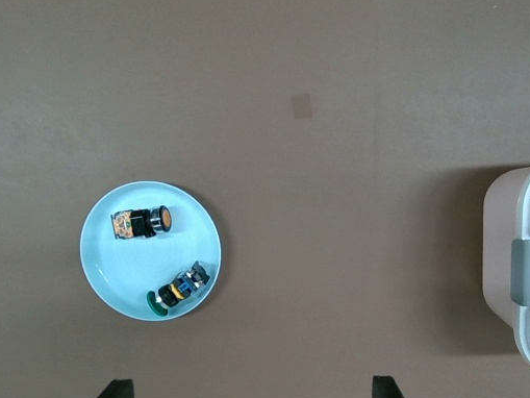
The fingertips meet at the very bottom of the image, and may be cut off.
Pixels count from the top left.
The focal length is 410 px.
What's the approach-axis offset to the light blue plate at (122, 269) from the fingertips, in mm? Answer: 380
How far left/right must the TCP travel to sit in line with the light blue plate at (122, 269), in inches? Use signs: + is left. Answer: 8.1
